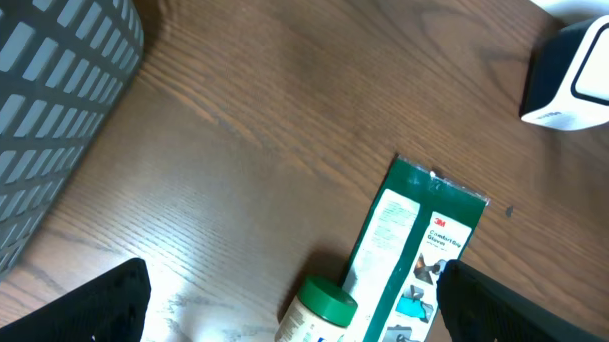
> If someone wants the gripper to touch the green packet near (425, 212), which way, right or left, should they move it in the camera's view?
right
> A puck slides from the green packet near (425, 212) horizontally toward the right border of the image. Will it go over the image's central vertical line?
no
